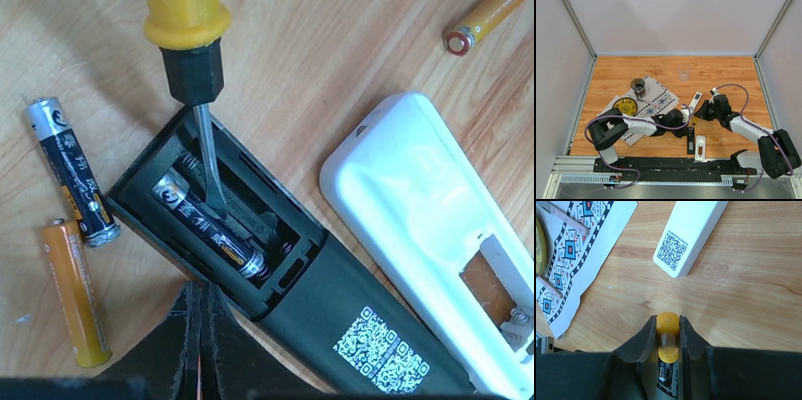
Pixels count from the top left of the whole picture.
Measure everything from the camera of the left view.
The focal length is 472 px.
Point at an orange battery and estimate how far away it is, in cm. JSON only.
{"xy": [74, 295], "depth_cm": 13.6}
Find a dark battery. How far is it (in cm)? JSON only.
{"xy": [73, 173], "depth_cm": 12.9}
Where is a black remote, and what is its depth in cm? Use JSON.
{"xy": [344, 309], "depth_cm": 15.6}
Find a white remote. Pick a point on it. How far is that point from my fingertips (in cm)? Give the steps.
Where the fingertips would meet: at (199, 292), depth ≈ 14.9 cm
White remote: at (440, 233), depth ≈ 16.0 cm
Forward = object depth - fingertip depth = 16.0 - 14.9 = 1.1 cm
Right of the fingertips ≈ 8.3 cm
Down from the fingertips ≈ -1.9 cm
Total distance = √(forward² + right² + down²) = √(1.1² + 8.3² + (-1.9)²) = 8.6 cm
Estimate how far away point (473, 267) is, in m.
0.185
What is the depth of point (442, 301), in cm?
16.5
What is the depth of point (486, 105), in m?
0.187
